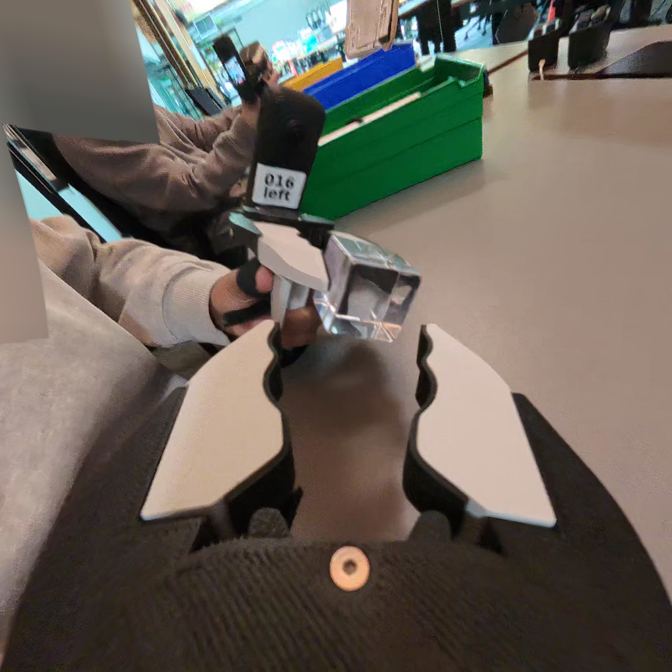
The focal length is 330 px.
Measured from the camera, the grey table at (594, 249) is 25.3 centimetres away.
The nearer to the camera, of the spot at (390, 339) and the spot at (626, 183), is the spot at (390, 339).
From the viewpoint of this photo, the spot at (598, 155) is 33.8 centimetres away.
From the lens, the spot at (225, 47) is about 80.3 centimetres away.
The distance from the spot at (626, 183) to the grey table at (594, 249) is 9.9 centimetres.
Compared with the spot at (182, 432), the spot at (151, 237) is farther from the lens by 99.1 centimetres.
